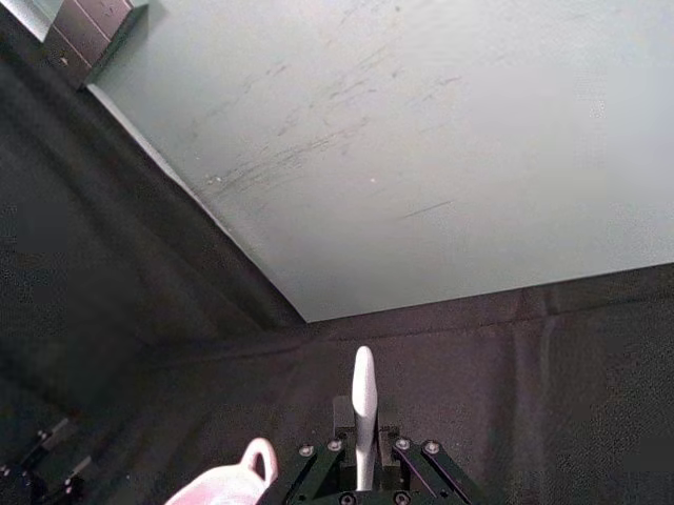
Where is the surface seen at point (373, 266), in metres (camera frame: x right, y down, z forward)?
(0.078, 0.028, 0.879)

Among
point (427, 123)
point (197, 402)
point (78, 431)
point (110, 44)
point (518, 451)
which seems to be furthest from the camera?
point (78, 431)

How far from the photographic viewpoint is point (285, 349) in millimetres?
545

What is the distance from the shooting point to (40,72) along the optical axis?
0.77 m

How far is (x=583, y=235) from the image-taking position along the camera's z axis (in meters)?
0.66

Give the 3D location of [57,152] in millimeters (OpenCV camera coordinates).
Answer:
(-546, -199, 805)

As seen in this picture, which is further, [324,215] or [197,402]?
[324,215]

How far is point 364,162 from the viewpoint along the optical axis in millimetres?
715

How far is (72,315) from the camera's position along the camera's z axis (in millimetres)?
834

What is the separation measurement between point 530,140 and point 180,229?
0.71 metres

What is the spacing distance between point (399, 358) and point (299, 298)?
2.156 ft

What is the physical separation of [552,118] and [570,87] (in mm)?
44

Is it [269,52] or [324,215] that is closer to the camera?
[269,52]

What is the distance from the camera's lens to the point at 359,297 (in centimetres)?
96.4

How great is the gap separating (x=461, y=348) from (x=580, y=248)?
42.6cm

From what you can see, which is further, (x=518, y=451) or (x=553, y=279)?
(x=553, y=279)

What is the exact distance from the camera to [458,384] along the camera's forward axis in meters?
0.35

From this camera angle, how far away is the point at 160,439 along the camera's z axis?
0.56 metres

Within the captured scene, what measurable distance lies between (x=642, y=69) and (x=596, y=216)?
0.712ft

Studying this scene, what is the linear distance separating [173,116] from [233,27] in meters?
0.24

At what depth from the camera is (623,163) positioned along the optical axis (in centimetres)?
56.4

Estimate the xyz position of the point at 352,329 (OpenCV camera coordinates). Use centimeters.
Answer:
(1.9, 9.1, 49.4)

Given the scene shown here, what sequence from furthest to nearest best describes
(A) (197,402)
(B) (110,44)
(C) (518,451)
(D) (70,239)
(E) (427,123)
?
(D) (70,239), (B) (110,44), (E) (427,123), (A) (197,402), (C) (518,451)
